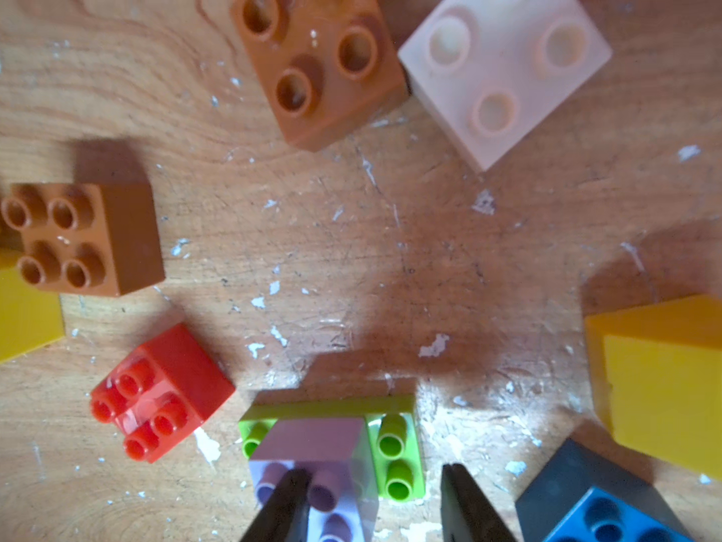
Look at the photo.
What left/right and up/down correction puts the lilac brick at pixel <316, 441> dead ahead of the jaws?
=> Left 1.8 centimeters, up 0.6 centimeters.
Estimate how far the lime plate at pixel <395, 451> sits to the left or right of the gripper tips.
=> Right 0.6 centimeters.
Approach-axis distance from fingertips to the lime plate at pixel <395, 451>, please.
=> 1.1 centimeters.
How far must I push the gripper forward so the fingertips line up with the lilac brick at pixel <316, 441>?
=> 0.8 centimeters.
